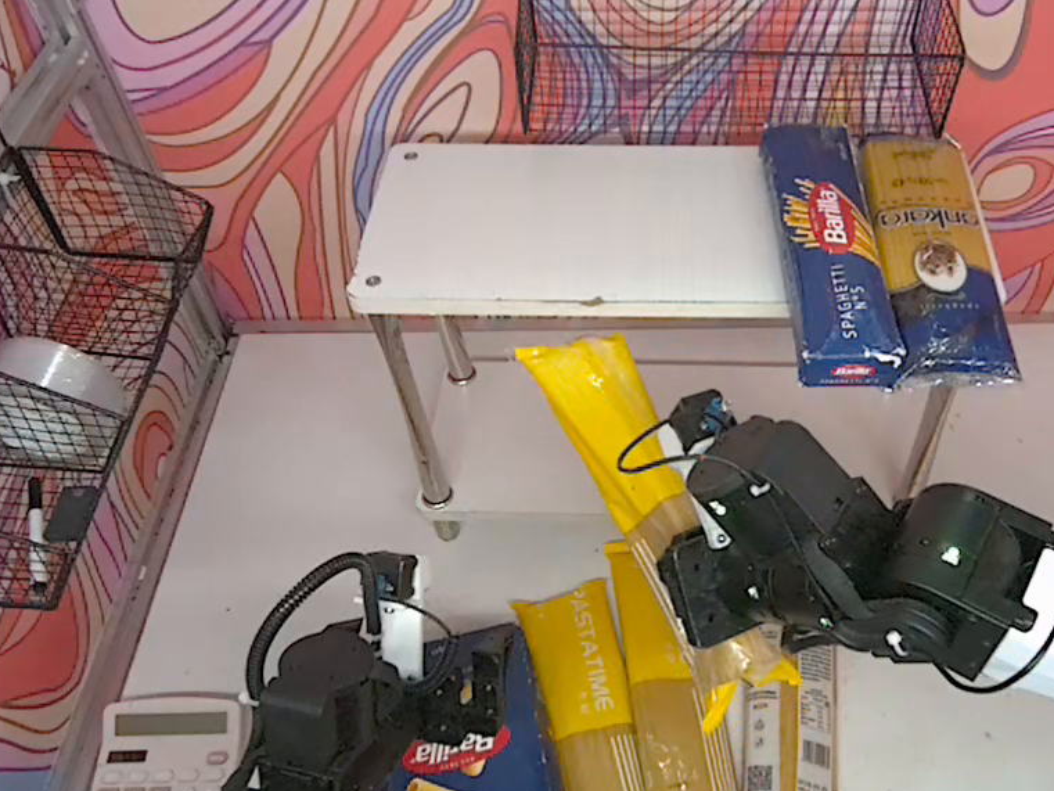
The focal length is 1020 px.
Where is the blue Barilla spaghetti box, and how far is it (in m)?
(846, 337), 0.689 m
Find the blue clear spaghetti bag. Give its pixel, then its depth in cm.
(959, 330), 70.7 cm
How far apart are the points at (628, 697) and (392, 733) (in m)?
0.276
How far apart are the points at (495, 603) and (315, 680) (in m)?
0.393
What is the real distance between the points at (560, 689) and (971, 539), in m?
0.526
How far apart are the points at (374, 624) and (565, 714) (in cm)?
26.8
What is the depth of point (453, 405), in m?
1.102
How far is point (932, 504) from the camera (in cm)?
51.5
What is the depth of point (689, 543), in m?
0.612
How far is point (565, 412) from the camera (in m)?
0.725
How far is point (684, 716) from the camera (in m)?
0.891
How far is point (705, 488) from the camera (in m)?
0.518
